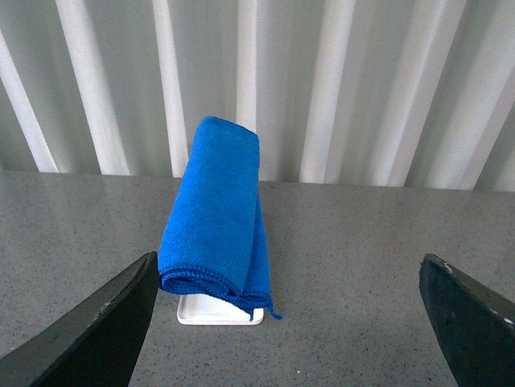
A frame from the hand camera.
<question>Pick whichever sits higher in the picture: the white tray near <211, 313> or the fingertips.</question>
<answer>The fingertips are higher in the picture.</answer>
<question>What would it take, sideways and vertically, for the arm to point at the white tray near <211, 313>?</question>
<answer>0.067 m left and 0.259 m down, then it's aligned.</answer>
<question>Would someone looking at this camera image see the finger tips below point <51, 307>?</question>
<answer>No.</answer>
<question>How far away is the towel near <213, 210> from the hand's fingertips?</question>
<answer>The fingertips are 0.252 m from the towel near <213, 210>.</answer>
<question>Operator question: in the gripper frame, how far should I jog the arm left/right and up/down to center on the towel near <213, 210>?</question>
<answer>The in-plane displacement from the gripper axis to the towel near <213, 210> amounts to 0.055 m left and 0.115 m down.</answer>
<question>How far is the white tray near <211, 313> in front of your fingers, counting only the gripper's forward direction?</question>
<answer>0.202 m ahead.</answer>
